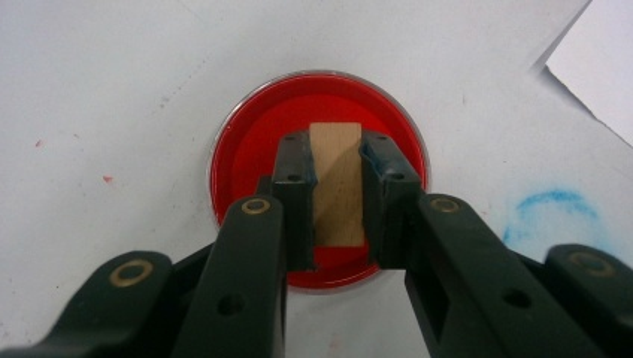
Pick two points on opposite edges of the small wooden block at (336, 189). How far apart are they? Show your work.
Actual size ≈ 3.5 cm
Opposite edges: (334, 124), (338, 244)
Size in pixels = √((338 − 334)² + (244 − 124)²) = 120 px
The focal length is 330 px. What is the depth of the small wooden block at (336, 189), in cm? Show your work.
Distance = focal length × actual size / size in pixels = 330 × 3.5 / 120 = 9.6 cm
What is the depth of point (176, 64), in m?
0.132
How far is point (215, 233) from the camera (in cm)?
12.7
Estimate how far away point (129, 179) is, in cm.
12.9
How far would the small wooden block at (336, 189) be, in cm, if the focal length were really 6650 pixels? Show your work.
Distance = focal length × actual size / size in pixels = 6650 × 3.5 / 120 = 194.0 cm
